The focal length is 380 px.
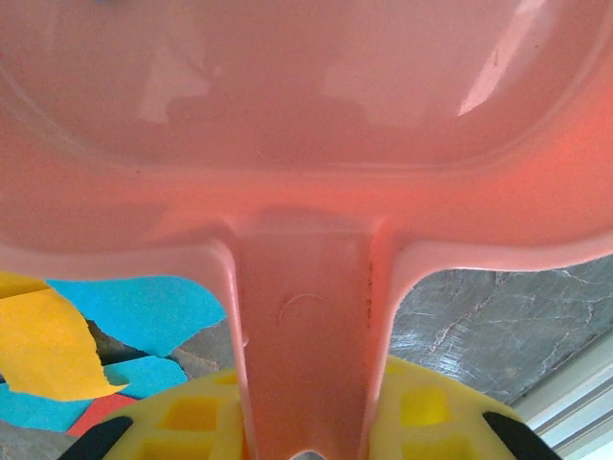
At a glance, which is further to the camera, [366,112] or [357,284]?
[366,112]

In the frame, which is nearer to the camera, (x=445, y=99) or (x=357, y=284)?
(x=357, y=284)

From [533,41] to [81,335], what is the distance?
0.15 m

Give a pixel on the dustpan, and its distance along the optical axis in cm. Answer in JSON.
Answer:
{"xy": [306, 144], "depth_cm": 8.6}

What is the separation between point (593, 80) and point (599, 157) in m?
0.02

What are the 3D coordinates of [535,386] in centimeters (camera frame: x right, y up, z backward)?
(11.7, -7.8, -18.6)

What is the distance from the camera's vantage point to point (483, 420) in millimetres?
60

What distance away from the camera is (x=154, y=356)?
0.442ft

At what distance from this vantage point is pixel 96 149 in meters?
0.08

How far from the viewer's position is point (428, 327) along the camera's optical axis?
14.4 cm

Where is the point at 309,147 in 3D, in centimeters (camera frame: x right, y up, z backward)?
(0.2, 1.9, -8.6)

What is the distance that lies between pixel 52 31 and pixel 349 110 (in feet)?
0.20

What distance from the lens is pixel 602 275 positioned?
0.451 ft

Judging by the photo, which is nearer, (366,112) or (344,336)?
(344,336)

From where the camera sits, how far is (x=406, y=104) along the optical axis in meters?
0.09

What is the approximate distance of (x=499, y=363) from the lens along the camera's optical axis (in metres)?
0.17

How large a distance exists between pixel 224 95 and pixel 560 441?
0.27m

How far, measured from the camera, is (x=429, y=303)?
136 mm
